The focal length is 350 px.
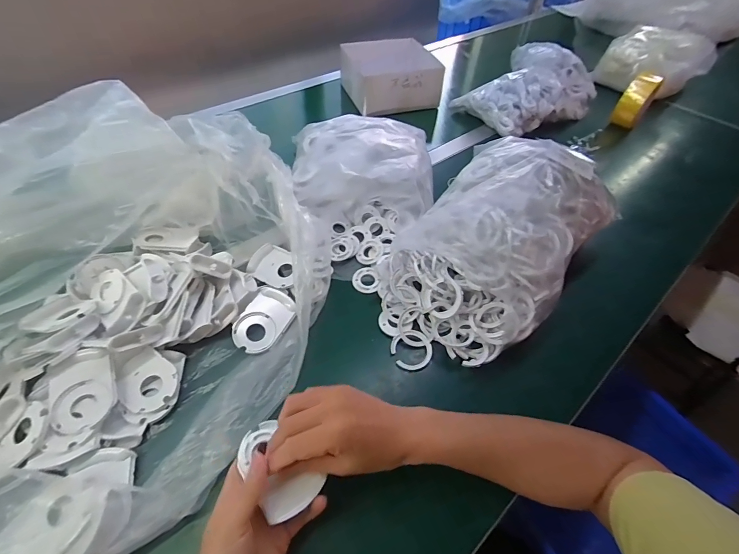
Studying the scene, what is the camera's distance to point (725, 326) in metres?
0.85

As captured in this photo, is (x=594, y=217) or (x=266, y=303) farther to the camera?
(x=594, y=217)

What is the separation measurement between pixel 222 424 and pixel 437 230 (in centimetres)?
35.3

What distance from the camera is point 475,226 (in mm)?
437

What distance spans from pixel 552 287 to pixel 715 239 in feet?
3.01

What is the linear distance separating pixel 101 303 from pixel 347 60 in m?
0.74

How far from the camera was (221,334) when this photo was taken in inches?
17.56

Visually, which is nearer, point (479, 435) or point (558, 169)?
point (479, 435)

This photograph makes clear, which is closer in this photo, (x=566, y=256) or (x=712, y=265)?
(x=566, y=256)

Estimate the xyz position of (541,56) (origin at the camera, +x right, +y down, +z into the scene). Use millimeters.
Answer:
(426, -545, 872)

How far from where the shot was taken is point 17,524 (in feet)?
0.98

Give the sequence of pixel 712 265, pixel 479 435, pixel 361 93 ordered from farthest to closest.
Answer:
pixel 712 265, pixel 361 93, pixel 479 435

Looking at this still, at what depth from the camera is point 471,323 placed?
451mm

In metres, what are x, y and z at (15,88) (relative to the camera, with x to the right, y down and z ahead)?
(-1.222, -0.650, 1.215)

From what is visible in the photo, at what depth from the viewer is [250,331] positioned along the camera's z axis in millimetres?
446

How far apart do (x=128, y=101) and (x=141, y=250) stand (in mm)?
198

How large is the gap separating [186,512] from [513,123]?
86.1 centimetres

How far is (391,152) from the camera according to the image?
576 millimetres

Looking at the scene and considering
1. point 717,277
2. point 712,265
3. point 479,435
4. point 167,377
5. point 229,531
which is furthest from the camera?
point 712,265

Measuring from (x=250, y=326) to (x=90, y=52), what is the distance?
2.00 meters

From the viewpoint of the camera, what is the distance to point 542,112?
2.558ft

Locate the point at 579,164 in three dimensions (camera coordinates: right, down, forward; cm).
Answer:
(29.0, -15.6, 48.6)

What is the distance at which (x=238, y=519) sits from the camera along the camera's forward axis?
26.6cm
